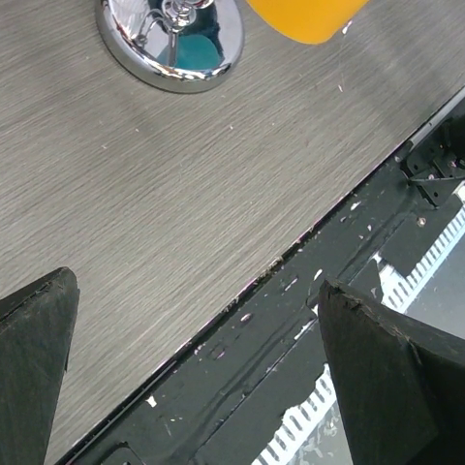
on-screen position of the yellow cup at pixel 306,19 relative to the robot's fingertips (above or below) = Above.
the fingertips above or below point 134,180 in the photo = Below.
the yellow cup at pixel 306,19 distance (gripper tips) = 0.155 meters.
